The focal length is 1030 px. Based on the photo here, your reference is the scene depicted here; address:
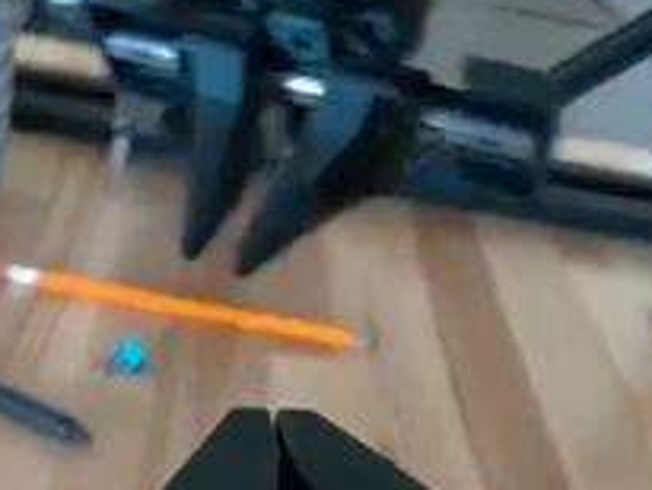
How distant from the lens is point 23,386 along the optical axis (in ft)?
1.416

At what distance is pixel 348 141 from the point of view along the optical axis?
37.3cm

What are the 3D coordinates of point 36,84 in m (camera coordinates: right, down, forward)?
(-0.200, -0.110, 0.693)

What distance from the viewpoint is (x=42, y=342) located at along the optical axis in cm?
46.3

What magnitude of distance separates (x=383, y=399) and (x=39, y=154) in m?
0.285

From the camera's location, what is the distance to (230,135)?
0.386 m

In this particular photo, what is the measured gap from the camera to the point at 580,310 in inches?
24.23

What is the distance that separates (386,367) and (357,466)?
424 mm

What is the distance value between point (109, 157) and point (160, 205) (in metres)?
0.066

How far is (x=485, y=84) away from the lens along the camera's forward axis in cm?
39.6

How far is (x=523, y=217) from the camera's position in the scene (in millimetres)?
710

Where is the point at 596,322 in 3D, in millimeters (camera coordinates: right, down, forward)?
(150, 45, 604)

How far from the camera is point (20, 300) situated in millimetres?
490

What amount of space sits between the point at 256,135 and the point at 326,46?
0.044m

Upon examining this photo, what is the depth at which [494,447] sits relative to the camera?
47.7cm

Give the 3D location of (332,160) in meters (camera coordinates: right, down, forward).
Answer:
(0.001, -0.030, 0.371)
